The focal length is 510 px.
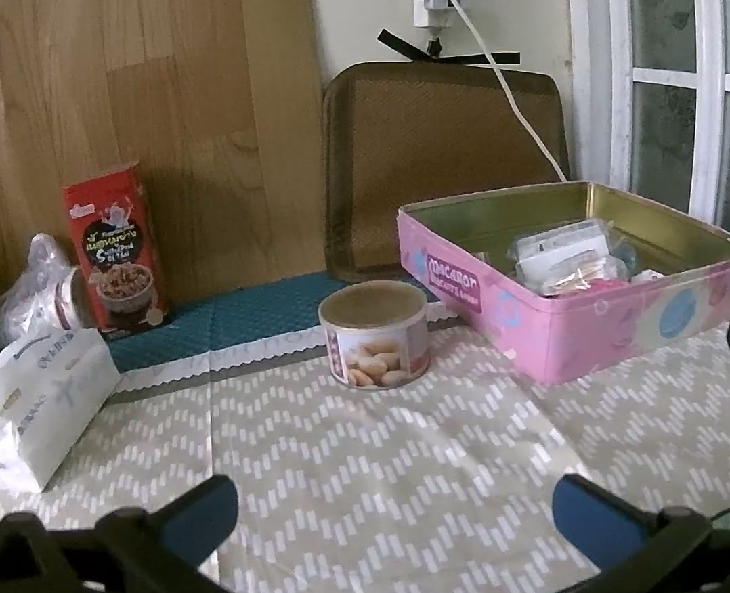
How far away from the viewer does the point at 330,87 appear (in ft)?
1.938

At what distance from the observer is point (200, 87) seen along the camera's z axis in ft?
1.790

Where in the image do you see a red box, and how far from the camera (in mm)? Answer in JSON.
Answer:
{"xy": [116, 255], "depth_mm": 488}

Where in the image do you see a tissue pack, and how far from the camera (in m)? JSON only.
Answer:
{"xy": [30, 405], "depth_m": 0.304}

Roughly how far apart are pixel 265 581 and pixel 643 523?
0.649 feet

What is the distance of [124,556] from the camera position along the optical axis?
7.2 cm

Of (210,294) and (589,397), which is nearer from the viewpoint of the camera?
(589,397)

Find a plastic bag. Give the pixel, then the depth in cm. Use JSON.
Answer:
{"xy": [40, 296], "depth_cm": 49.7}

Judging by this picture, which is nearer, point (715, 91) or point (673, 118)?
point (715, 91)

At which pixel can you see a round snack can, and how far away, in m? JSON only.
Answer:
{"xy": [374, 335], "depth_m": 0.347}

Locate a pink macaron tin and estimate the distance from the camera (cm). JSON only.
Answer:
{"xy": [626, 328], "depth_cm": 34.2}

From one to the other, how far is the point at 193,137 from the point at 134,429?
367 mm

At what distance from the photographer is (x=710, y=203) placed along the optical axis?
503 millimetres

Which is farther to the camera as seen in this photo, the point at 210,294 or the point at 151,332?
the point at 210,294

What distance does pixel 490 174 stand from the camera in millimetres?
668

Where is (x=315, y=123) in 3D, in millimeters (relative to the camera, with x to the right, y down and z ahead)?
(-63, -218, 606)

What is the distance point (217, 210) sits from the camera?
2.001ft

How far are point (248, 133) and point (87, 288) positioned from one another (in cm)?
26.3

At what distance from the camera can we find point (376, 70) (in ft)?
1.951

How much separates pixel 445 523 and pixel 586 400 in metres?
0.145

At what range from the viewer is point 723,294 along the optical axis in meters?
0.371

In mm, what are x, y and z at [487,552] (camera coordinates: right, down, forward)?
(61, 128, 224)

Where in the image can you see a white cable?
(499, 64)
